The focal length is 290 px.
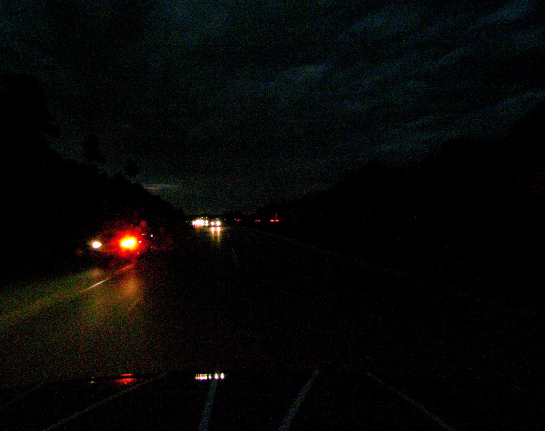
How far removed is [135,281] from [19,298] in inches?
108

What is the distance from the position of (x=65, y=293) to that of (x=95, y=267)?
4.07 meters

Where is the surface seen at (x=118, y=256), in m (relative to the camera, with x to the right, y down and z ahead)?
(-6.07, 1.62, 10.86)

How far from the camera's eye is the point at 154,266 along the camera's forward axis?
1044 centimetres

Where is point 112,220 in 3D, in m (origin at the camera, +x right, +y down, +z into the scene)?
(-32.64, 0.95, 56.33)

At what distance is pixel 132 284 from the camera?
7339 mm

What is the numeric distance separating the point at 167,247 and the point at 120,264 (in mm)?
6847

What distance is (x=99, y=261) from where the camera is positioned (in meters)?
11.2

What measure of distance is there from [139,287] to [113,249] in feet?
15.7

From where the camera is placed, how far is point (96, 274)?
878 cm

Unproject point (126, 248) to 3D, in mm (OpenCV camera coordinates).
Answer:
(-5784, 1321, 10990)

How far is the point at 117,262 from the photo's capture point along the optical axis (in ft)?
37.0

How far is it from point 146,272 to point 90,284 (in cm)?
197

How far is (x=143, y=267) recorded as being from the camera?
10126mm

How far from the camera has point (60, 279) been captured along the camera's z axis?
7878 mm

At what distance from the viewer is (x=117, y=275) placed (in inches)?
339

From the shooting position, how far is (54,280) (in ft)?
25.3
